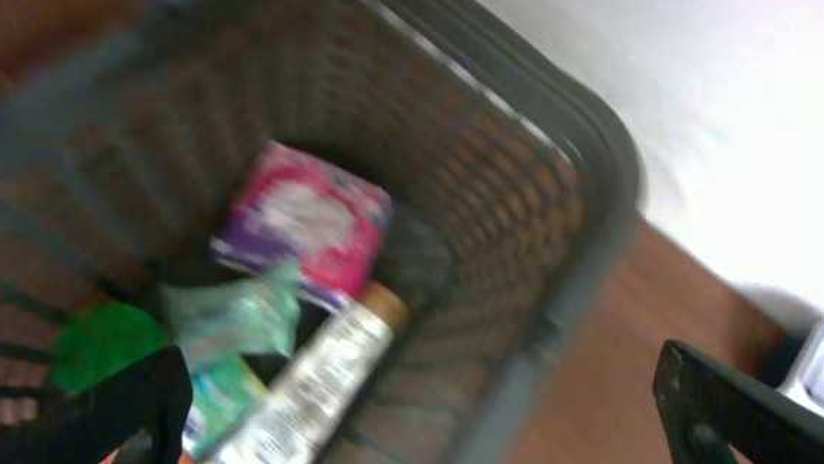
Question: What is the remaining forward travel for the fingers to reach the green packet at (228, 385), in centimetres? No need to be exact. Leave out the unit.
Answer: 22

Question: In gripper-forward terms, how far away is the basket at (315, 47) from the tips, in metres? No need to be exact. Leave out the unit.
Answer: 0.35

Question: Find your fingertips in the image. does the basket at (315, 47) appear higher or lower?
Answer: higher

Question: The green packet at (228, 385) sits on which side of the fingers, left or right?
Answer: left

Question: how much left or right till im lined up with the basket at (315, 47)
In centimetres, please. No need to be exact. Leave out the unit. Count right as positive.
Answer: -9

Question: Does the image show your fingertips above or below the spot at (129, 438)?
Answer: above

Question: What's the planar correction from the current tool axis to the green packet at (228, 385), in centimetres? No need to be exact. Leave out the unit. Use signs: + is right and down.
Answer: (-17, 24)

